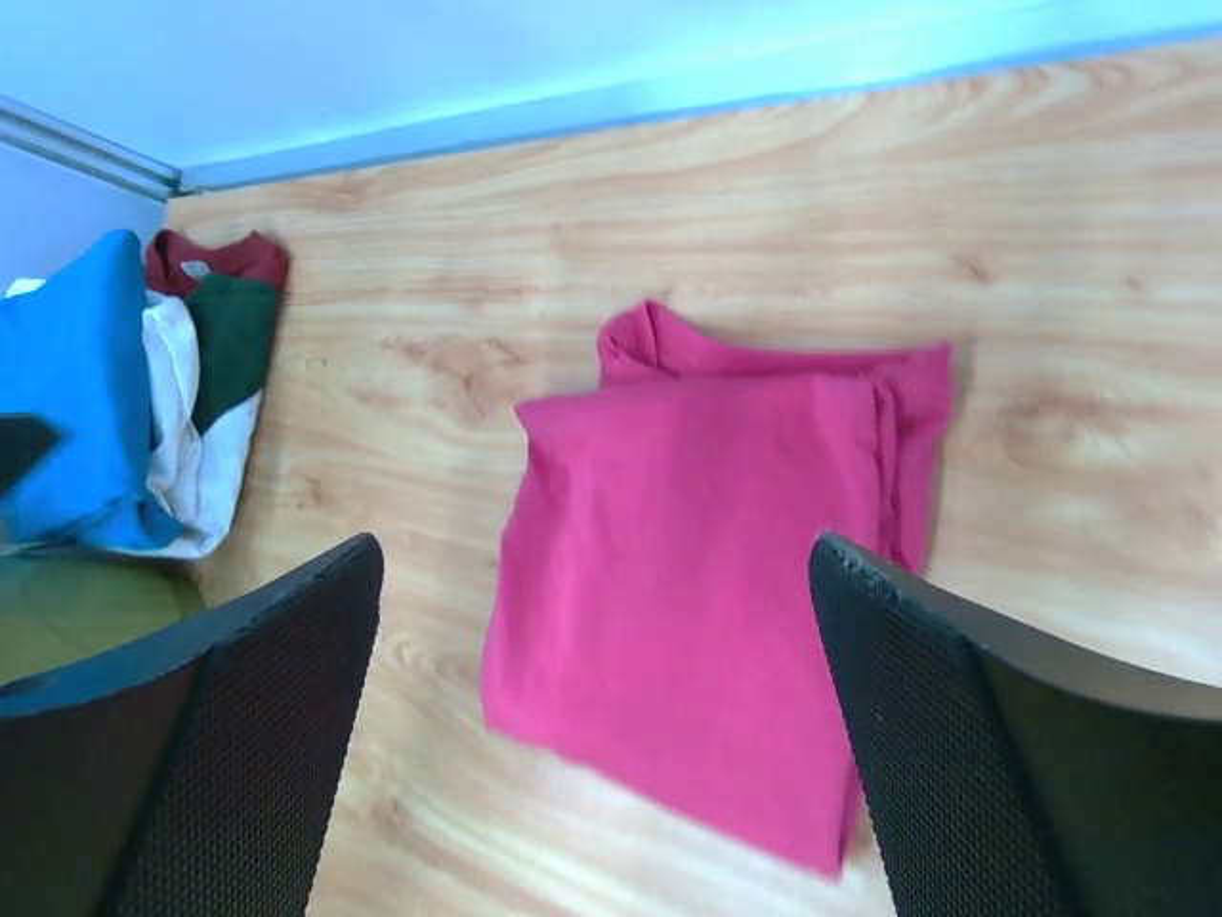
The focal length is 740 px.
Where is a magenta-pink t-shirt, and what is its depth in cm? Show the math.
Location: (655, 654)
Edges: (662, 802), (746, 348)
Apparent size = √((746 - 662)² + (802 - 348)²) = 462 px
Physical size ≈ 21.2 cm
Depth = focal length × physical size / apparent size = 740 × 21.2 / 462 = 34.0 cm
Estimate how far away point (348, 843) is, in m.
0.479
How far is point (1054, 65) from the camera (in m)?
0.304
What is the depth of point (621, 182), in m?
0.417
